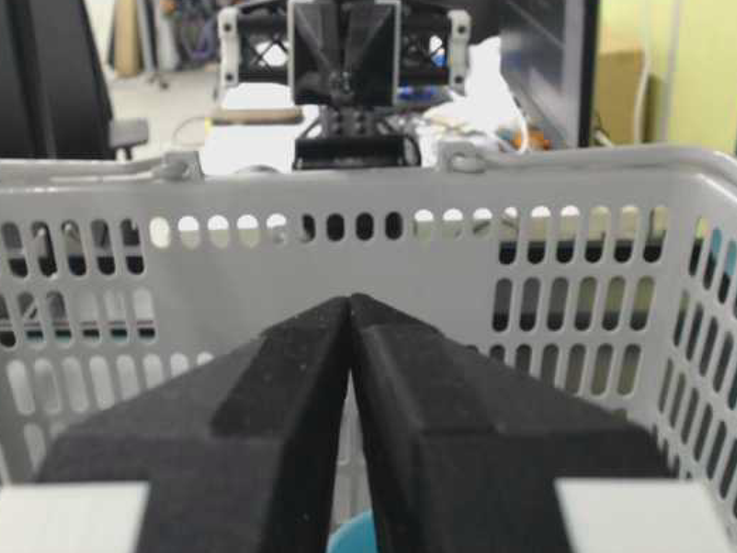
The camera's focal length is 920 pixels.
The camera depth at the spot at pixel (250, 435) is 9.0 cm.
The spot at pixel (236, 445) is at a depth of 8.7 cm.
The estimated distance from the spot at pixel (191, 533) to the spot at pixel (236, 445) is 1.1 cm.
In this image, the depth of the spot at pixel (261, 384) is roughly 10.7 cm.
From where the picture was taken, the spot at pixel (462, 493) is about 8.2 cm away.
